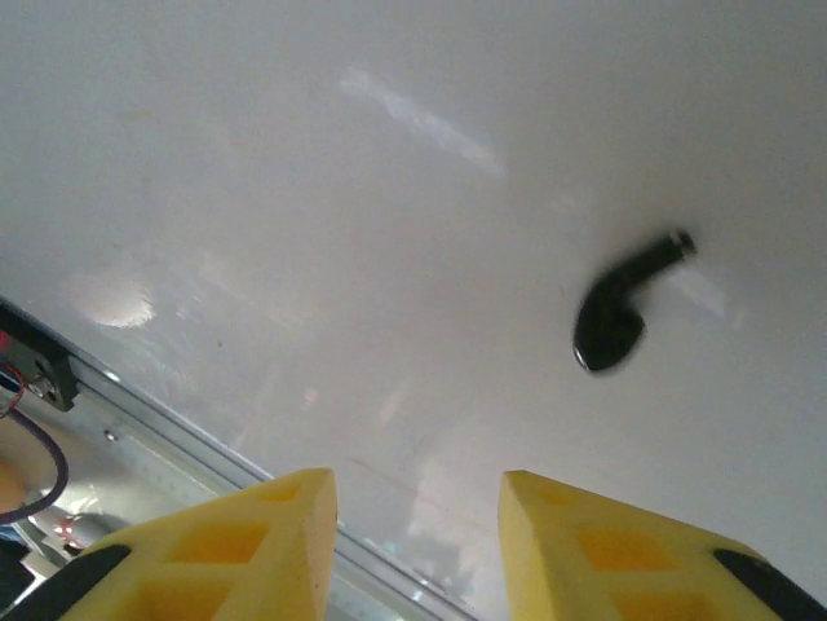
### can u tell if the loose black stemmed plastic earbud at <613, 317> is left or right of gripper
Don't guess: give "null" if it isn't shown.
right

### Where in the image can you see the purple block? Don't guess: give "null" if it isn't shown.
null

